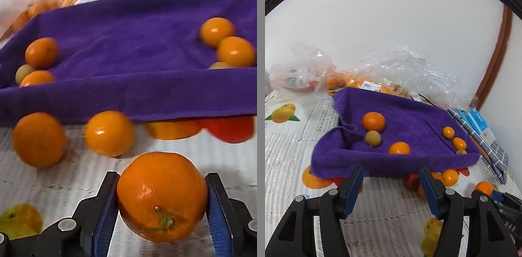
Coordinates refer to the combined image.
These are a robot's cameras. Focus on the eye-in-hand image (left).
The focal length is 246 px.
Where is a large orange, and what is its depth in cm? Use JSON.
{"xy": [162, 206], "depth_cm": 9.1}
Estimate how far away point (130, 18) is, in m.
0.32
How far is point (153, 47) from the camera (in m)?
0.26
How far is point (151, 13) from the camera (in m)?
0.32
